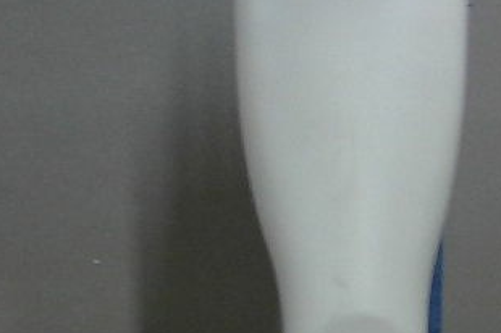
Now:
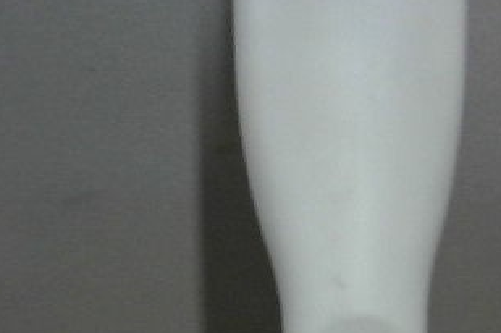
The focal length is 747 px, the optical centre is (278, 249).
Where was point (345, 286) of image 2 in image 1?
moved
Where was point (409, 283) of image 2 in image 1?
moved
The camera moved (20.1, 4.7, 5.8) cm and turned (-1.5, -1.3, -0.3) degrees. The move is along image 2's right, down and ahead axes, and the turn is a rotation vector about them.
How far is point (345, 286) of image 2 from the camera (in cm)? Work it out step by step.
Same point in image 1: it moved, so can't triangulate
Depth by eye ≈ 15.6 cm
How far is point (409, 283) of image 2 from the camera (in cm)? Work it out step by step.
Same point in image 1: it moved, so can't triangulate
Depth by eye ≈ 16.0 cm
